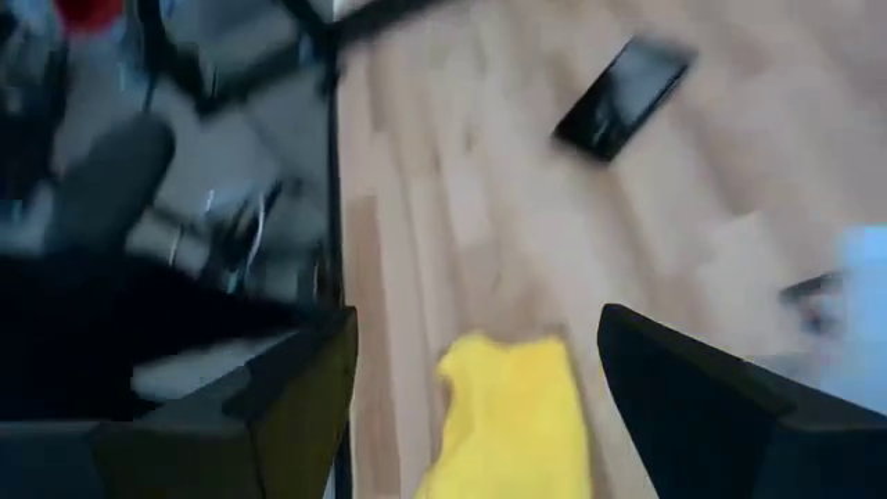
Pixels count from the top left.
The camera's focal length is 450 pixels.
How much more forward travel do the fingers need to be level with the microfiber cloth @ [516, 435]?
=> Approx. 18.7 centimeters
To aim straight at the microfiber cloth @ [516, 435], how far up or down in the gripper's frame should the gripper travel?
=> Down: 20.7 centimeters
How far sideways must you move the gripper to be aligned with the microfiber cloth @ [516, 435]?
=> Right: 5.0 centimeters
